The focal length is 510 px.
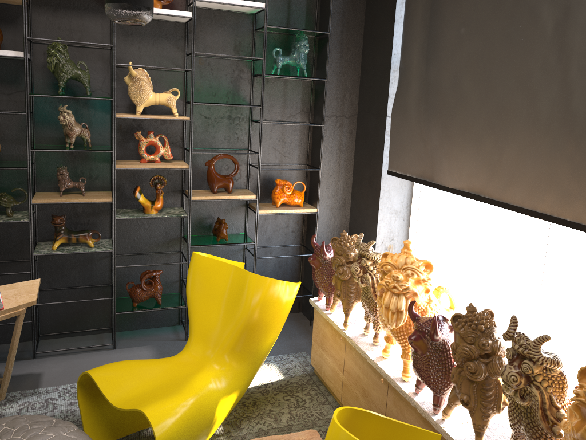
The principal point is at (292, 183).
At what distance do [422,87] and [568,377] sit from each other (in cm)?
181

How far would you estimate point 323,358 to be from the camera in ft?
10.4

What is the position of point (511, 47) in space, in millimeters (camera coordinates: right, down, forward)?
(1088, -676, 2517)

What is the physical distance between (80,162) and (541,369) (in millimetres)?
3033

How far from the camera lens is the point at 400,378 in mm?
2367

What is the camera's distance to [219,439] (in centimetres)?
265

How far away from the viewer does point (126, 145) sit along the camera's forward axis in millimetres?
3584

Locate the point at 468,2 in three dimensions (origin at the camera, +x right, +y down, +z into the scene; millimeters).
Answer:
(966, -991, 2779)

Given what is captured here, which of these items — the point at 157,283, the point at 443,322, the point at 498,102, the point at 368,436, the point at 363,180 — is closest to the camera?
the point at 368,436

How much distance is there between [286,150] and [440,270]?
5.95 ft

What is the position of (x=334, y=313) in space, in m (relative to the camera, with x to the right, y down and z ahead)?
(0.25, 0.78, 3.05)

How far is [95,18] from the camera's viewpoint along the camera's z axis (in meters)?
3.38

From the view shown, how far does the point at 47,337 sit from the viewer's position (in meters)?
3.61

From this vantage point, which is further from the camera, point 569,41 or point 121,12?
point 121,12

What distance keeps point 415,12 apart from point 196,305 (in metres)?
2.27

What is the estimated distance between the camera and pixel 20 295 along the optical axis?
2907 mm

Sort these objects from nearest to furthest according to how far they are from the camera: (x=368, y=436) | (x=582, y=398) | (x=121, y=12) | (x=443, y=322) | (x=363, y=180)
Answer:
(x=582, y=398), (x=368, y=436), (x=443, y=322), (x=363, y=180), (x=121, y=12)

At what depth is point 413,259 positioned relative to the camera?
2273 mm

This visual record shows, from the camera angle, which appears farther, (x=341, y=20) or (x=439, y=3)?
(x=341, y=20)

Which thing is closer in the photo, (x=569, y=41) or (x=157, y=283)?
(x=569, y=41)

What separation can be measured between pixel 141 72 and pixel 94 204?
99 centimetres

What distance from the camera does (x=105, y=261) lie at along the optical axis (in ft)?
12.0

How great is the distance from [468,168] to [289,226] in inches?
68.4
